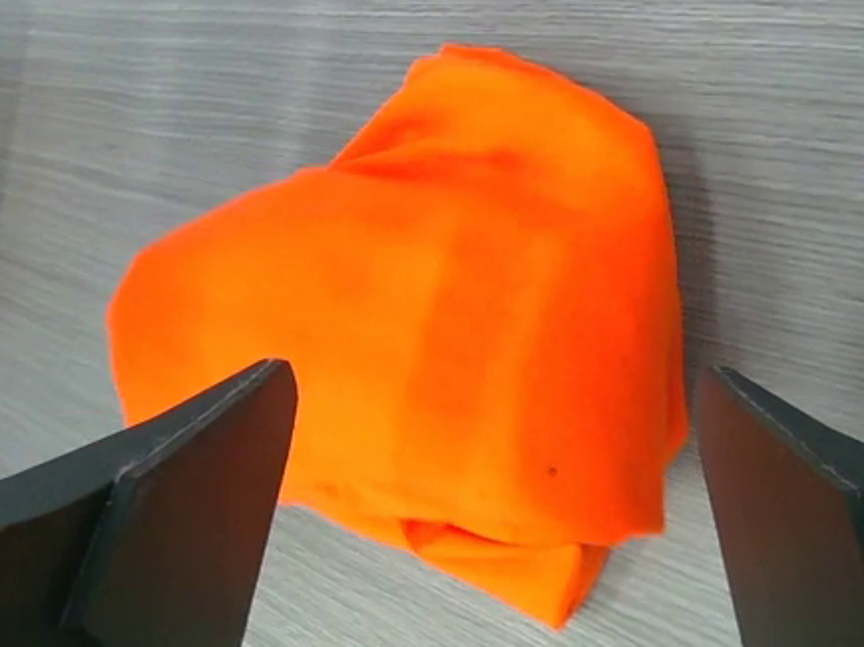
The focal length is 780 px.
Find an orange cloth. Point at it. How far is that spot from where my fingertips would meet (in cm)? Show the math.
Where the fingertips would meet: pixel (490, 380), depth ≈ 14.9 cm
Orange cloth: pixel (464, 285), depth ≈ 23.0 cm
Forward = object depth - fingertip depth = 23.0 - 14.9 = 8.1 cm
Right of the fingertips ≈ -0.9 cm
Down from the fingertips ≈ -1.8 cm
Total distance = √(forward² + right² + down²) = √(8.1² + (-0.9)² + (-1.8)²) = 8.3 cm
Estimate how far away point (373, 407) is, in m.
0.232
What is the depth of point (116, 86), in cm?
44.3
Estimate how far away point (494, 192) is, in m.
0.239
